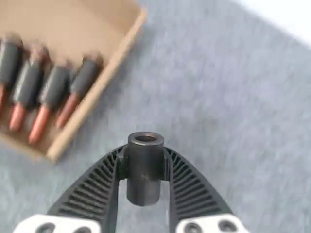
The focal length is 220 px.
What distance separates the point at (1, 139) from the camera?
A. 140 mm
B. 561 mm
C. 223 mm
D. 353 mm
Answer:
A
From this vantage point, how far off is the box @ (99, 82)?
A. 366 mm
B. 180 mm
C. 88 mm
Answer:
B
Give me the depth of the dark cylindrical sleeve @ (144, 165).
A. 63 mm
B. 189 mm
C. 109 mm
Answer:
C
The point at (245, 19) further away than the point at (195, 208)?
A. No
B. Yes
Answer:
B
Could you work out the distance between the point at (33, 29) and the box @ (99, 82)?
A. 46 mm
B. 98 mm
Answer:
B
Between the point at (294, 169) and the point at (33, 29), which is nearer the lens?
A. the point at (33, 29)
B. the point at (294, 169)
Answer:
A
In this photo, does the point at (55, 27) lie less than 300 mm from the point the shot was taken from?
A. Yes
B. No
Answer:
A
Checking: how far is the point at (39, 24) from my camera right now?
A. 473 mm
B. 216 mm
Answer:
B
